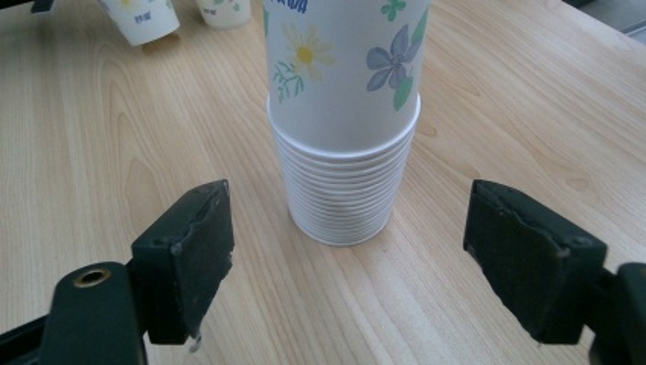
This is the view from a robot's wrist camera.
Tell me if the surface at (270, 276) is nearer to the camera than 10 cm. (Y/N) Answer: N
Depth reading at the surface at (445, 98) (centimetres)? Digits only. Answer: 29.0
Which is more close to camera, the surface at (160, 142) or the surface at (363, 323)? Answer: surface at (363, 323)
